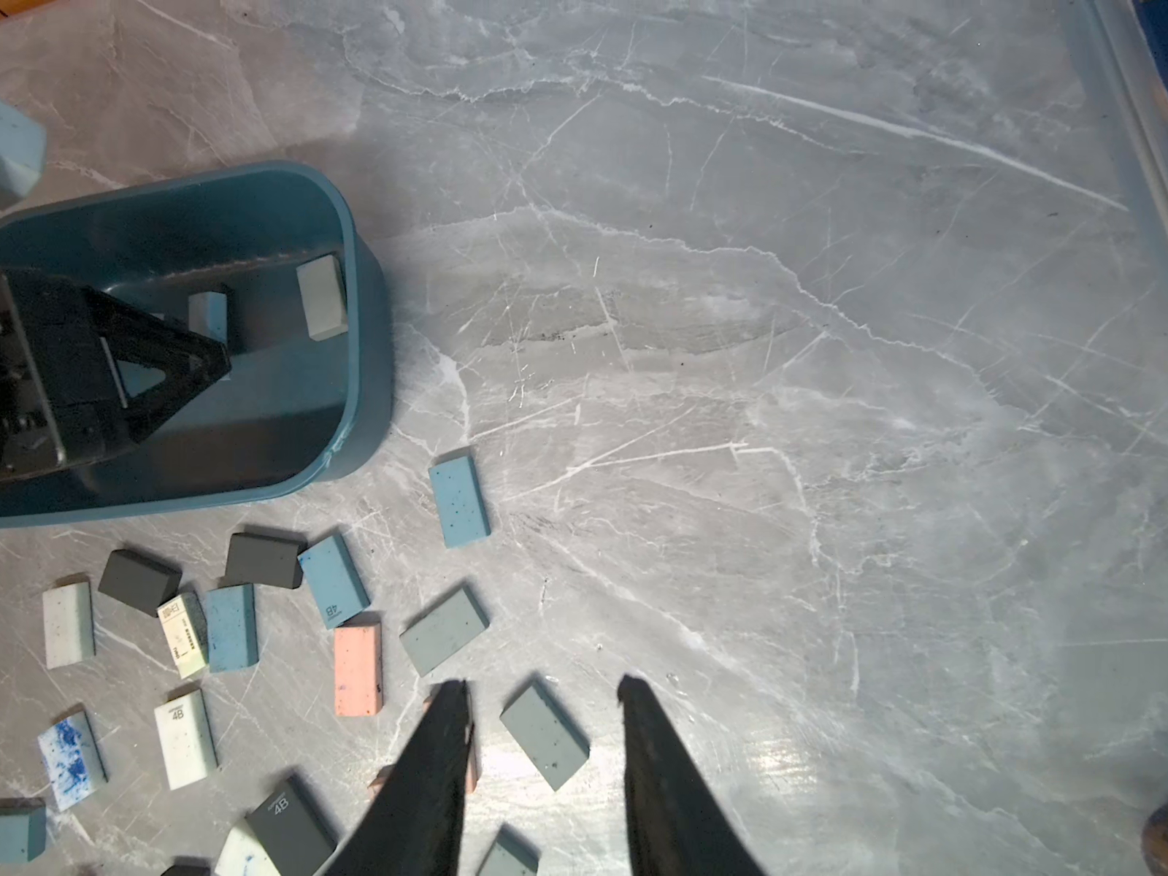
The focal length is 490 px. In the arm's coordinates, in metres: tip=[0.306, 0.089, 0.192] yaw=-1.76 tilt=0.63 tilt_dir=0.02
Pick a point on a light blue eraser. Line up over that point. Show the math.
Light blue eraser: pixel (451, 476)
Going straight down, the gripper lands at: (597, 577)
Gap right in the picture: about -0.081 m
Gap up in the picture: about 0.052 m
Picture right, in the arm's axes = (cos(yaw), sin(yaw)) = (cos(-1.76), sin(-1.76)) = (-0.188, -0.982)
Picture up, in the arm's axes = (-sin(yaw), cos(yaw)) = (0.982, -0.188)
Move = gap right * picture right + gap up * picture up = -0.081 * (-0.188, -0.982) + 0.052 * (0.982, -0.188) = (0.066, 0.070) m
Goal = tip + move = (0.306, 0.089) + (0.066, 0.070) = (0.372, 0.159) m
Length of the move = sqrt(0.066^2 + 0.070^2) = 0.096 m
Lined up to begin with (within 0.02 m)? 0.096 >= 0.02, so no
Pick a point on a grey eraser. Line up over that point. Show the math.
Grey eraser: pixel (539, 725)
Going straight down, the gripper lands at: (597, 577)
Gap right in the picture: about -0.030 m
Gap up in the picture: about -0.070 m
Picture right, in the arm's axes = (cos(yaw), sin(yaw)) = (cos(-1.76), sin(-1.76)) = (-0.188, -0.982)
Picture up, in the arm's axes = (-sin(yaw), cos(yaw)) = (0.982, -0.188)
Move = gap right * picture right + gap up * picture up = -0.030 * (-0.188, -0.982) + (-0.070) * (0.982, -0.188) = (-0.063, 0.043) m
Goal = tip + move = (0.306, 0.089) + (-0.063, 0.043) = (0.243, 0.132) m
Length of the move = sqrt((-0.063)^2 + 0.043^2) = 0.076 m
Lined up to begin with (within 0.02 m)? 0.076 >= 0.02, so no
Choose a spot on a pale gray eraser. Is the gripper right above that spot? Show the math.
Pale gray eraser: pixel (320, 275)
Going straight down, the gripper lands at: (597, 577)
Gap right in the picture: about -0.168 m
Gap up in the picture: about 0.167 m
Picture right, in the arm's axes = (cos(yaw), sin(yaw)) = (cos(-1.76), sin(-1.76)) = (-0.188, -0.982)
Picture up, in the arm's axes = (-sin(yaw), cos(yaw)) = (0.982, -0.188)
Move = gap right * picture right + gap up * picture up = -0.168 * (-0.188, -0.982) + 0.167 * (0.982, -0.188) = (0.196, 0.134) m
Goal = tip + move = (0.306, 0.089) + (0.196, 0.134) = (0.502, 0.223) m
Length of the move = sqrt(0.196^2 + 0.134^2) = 0.237 m
Lined up (within 0.02 m)? 0.237 >= 0.02, so no
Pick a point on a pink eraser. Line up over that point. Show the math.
Pink eraser: pixel (358, 640)
Going straight down, the gripper lands at: (597, 577)
Gap right in the picture: about -0.133 m
Gap up in the picture: about -0.035 m
Picture right, in the arm's axes = (cos(yaw), sin(yaw)) = (cos(-1.76), sin(-1.76)) = (-0.188, -0.982)
Picture up, in the arm's axes = (-sin(yaw), cos(yaw)) = (0.982, -0.188)
Move = gap right * picture right + gap up * picture up = -0.133 * (-0.188, -0.982) + (-0.035) * (0.982, -0.188) = (-0.009, 0.137) m
Goal = tip + move = (0.306, 0.089) + (-0.009, 0.137) = (0.297, 0.226) m
Length of the move = sqrt((-0.009)^2 + 0.137^2) = 0.137 m
Lined up to begin with (within 0.02 m)? 0.137 >= 0.02, so no
